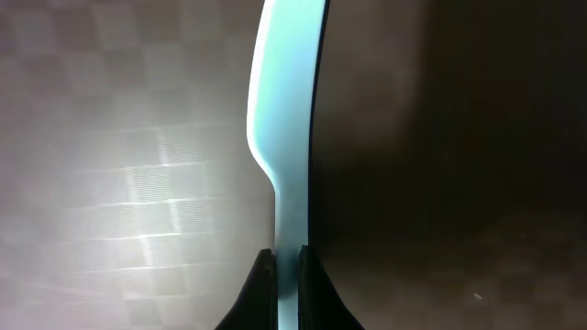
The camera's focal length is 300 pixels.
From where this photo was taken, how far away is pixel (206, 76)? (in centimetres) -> About 9.1 cm.
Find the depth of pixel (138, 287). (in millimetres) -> About 109 mm.
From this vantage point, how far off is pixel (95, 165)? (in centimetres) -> About 9.7 cm.
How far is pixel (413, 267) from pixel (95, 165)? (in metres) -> About 0.114 m.
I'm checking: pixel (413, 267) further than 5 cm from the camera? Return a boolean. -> True
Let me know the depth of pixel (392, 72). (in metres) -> About 0.091 m.
